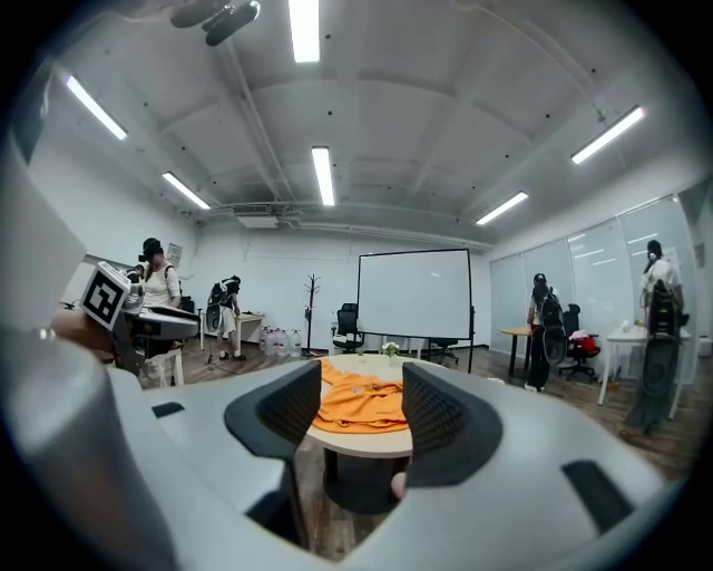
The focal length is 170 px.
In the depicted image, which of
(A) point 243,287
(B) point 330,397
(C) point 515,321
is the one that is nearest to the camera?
(B) point 330,397

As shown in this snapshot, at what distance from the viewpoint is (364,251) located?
386.3 centimetres

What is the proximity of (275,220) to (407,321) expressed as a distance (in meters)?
3.388

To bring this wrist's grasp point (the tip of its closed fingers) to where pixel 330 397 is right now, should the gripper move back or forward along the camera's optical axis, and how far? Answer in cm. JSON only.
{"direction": "forward", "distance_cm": 47.5}

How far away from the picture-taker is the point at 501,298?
3.317 m

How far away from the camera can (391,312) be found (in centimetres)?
171.9

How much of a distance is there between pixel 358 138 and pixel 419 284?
241.6cm

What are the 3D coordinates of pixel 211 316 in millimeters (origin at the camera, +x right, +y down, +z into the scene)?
(-2616, 578, 2264)

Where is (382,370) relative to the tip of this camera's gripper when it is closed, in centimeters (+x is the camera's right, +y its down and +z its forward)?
(13.3, 51.2, 88.7)

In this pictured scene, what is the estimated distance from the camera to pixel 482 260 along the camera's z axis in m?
3.975

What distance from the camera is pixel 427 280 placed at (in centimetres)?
161.4

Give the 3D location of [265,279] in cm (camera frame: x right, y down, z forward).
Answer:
(-228.5, -7.7, 360.0)

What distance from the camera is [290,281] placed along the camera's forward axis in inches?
142.72

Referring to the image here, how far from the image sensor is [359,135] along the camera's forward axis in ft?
6.824

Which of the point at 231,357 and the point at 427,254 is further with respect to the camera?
the point at 231,357

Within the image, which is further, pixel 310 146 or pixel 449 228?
pixel 449 228

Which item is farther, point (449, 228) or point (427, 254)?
point (449, 228)

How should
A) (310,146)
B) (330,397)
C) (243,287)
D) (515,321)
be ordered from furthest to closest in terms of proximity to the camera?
(243,287)
(515,321)
(310,146)
(330,397)

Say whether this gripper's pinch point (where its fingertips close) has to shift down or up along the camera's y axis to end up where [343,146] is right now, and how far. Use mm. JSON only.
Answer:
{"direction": "up", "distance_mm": 2278}

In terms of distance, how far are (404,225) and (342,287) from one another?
2.107 m

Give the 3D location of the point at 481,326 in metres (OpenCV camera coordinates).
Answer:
(3.056, 1.121, 3.697)

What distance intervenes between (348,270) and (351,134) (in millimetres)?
2624

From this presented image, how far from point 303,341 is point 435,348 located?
296.4cm

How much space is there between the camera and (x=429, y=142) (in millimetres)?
2095

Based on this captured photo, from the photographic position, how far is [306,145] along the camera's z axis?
86.28 inches

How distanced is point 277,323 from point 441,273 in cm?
345.1

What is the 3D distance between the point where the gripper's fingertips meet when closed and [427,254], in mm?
1704
